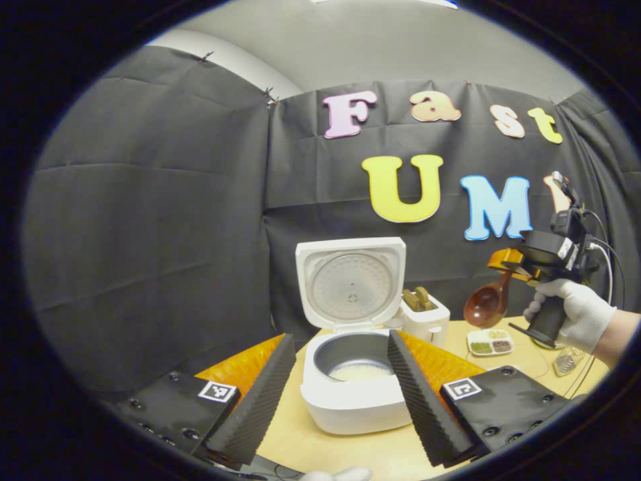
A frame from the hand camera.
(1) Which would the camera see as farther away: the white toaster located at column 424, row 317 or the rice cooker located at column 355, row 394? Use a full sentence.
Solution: Seen from the camera, of the white toaster located at column 424, row 317 and the rice cooker located at column 355, row 394 the further one is the white toaster.
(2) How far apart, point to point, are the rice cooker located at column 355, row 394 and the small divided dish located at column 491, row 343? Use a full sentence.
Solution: The Euclidean distance from the rice cooker located at column 355, row 394 to the small divided dish located at column 491, row 343 measures 0.566 m.
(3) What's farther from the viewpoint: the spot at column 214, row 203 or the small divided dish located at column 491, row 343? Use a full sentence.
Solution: Measured from the camera, the farther of the spot at column 214, row 203 and the small divided dish located at column 491, row 343 is the spot at column 214, row 203.
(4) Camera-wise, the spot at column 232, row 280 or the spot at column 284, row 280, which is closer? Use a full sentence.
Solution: Looking at the spot at column 232, row 280 and the spot at column 284, row 280, what sits nearer the lens is the spot at column 232, row 280.
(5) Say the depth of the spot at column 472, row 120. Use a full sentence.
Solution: The distance from the camera to the spot at column 472, row 120 is 0.681 m.
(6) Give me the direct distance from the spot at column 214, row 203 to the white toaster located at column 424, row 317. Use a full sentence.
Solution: The spot at column 214, row 203 and the white toaster located at column 424, row 317 sit about 0.945 m from each other.
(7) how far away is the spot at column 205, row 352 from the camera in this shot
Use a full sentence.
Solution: Looking through the camera, the spot at column 205, row 352 is about 0.685 m away.
